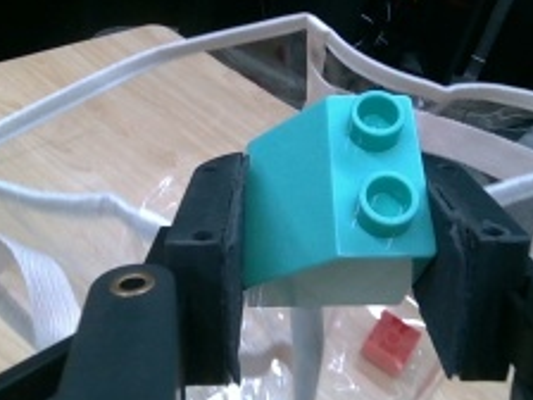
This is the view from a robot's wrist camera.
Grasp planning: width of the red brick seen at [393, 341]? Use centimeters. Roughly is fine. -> 3 centimeters
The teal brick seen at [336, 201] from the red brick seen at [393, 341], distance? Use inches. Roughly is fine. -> 13 inches
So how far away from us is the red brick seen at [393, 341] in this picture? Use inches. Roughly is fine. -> 14 inches
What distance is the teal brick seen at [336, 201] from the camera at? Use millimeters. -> 78 millimeters
